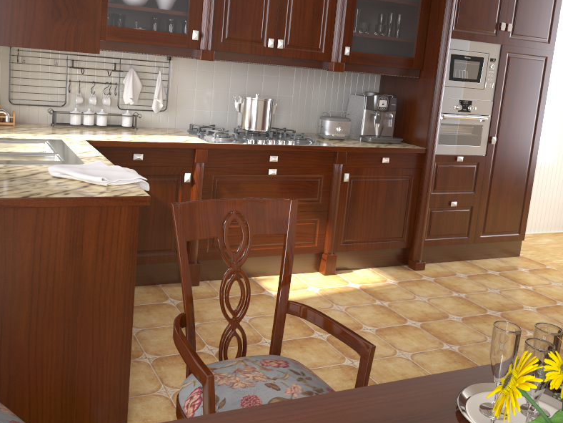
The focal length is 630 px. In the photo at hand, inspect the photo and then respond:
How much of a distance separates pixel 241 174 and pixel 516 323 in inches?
67.5

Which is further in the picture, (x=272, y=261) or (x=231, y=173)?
(x=272, y=261)

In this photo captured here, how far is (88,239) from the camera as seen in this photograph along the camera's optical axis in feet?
6.61

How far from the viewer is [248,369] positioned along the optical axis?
1.43 metres

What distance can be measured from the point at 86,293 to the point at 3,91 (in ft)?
6.25

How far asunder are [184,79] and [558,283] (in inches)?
110

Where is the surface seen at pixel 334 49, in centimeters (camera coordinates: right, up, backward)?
(32, 98, -377)

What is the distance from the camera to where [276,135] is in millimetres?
4010

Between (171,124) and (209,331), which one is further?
(171,124)

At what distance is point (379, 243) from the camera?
4.16 m

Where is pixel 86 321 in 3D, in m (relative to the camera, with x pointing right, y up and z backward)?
(-0.63, -0.35, -2.08)

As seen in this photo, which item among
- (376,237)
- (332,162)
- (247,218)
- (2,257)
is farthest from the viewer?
(376,237)

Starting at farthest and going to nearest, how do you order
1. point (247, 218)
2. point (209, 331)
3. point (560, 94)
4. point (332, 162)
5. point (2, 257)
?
point (560, 94) → point (332, 162) → point (209, 331) → point (2, 257) → point (247, 218)

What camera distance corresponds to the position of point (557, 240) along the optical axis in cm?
546

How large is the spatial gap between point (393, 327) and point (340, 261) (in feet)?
2.82

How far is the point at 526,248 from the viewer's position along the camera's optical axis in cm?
513

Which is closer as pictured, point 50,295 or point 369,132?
point 50,295

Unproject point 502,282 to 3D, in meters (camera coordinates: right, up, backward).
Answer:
(1.44, -0.46, -4.18)

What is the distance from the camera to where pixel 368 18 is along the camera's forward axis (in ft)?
12.6

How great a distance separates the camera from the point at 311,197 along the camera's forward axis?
384 cm

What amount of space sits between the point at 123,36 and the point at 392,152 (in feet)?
5.86

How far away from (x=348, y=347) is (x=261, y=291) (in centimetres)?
75

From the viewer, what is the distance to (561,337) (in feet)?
3.33
